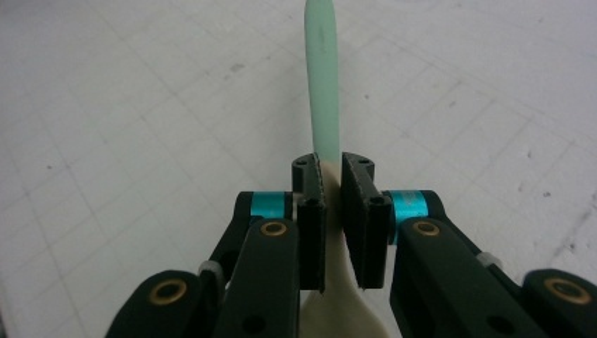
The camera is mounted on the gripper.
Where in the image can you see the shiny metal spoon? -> not in view
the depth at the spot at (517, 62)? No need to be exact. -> 169 mm
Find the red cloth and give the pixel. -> not in view
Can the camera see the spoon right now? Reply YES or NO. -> YES
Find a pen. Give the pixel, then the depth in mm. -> not found
